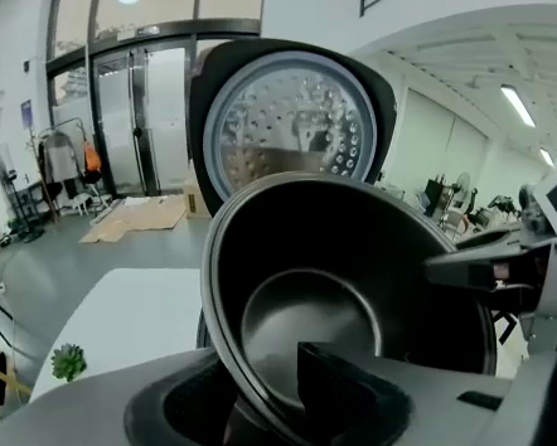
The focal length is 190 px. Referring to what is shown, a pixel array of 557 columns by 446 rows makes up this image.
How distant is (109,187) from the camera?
99.24 inches

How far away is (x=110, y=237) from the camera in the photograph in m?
1.787

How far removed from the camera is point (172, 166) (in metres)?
2.756

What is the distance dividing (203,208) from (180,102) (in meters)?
1.637

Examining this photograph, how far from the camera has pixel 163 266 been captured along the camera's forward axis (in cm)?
152.8

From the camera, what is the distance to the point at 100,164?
7.125 feet

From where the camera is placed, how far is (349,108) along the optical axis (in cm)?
22.7

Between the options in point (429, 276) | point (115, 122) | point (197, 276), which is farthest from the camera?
point (115, 122)

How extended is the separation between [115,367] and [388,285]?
461mm

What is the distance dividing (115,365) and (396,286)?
46.9 cm

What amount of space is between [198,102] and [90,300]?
537 mm

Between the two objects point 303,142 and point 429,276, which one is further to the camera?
point 303,142

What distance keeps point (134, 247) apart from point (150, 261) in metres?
0.363

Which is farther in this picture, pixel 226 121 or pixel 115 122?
pixel 115 122

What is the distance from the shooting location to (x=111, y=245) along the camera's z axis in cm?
167.9

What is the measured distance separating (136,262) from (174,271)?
149.5 cm

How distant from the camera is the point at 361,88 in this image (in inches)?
8.17

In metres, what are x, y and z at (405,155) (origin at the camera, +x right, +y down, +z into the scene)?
(2.270, -1.265, 3.100)

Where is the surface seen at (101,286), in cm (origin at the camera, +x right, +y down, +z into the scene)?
(-49.0, 16.1, 38.4)

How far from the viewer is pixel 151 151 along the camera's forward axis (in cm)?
256.5

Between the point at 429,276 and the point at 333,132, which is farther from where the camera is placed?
the point at 333,132

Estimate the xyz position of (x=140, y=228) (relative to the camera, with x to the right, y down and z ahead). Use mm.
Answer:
(-1682, 25, 2011)

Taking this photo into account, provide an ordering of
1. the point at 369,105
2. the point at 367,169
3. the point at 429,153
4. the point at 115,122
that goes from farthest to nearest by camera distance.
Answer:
the point at 429,153
the point at 115,122
the point at 367,169
the point at 369,105
